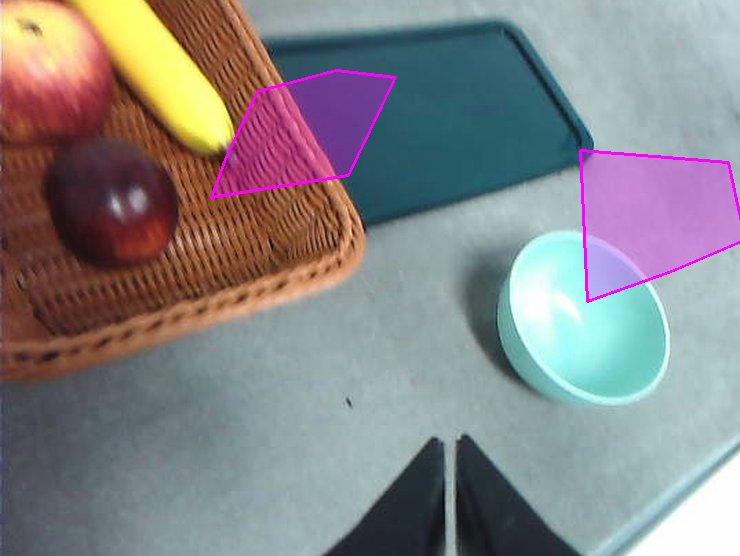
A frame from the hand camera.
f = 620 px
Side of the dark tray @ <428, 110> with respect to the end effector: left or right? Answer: Left.
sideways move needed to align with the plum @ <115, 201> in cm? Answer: 16.1 cm left.
